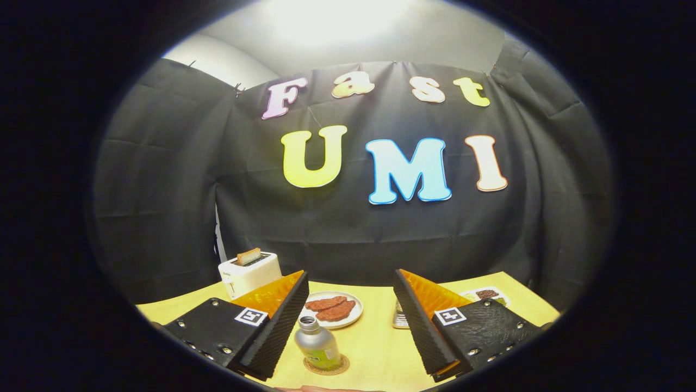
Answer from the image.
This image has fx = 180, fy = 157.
distance camera to the cup at (400, 318) (cm): 31.9
the toaster at (249, 273) depth from viewpoint (cm): 39.6
larger camera distance the spot at (343, 281) or the spot at (293, 92): spot at (293, 92)
depth to the spot at (421, 266) (cm): 62.7
the spot at (334, 277) or the spot at (325, 323) nearer camera: spot at (325, 323)
depth of the spot at (463, 97) (cm): 62.4
the spot at (339, 225) depth (from camera) (cm): 69.8
